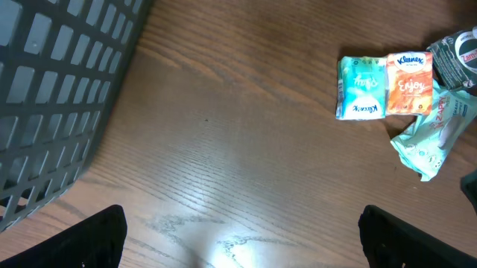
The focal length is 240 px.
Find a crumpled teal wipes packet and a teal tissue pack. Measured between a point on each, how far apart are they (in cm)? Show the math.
Crumpled teal wipes packet: at (434, 134), depth ≈ 28.1 cm
Teal tissue pack: at (362, 88), depth ≈ 28.2 cm
Gap across the image ≈ 10.0 cm
Depth gap = 28.2 − 28.1 = 0.1 cm
Straight-line distance = √(gap across the image² + depth gap²) = √(10.0² + 0.1²) = 10.0 cm
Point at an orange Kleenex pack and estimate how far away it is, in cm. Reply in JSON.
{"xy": [409, 83], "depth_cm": 28.0}
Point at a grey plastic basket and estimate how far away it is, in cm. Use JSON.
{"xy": [51, 97], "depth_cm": 19.1}
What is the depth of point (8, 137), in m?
0.166
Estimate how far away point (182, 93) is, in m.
0.324
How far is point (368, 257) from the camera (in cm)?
8.9
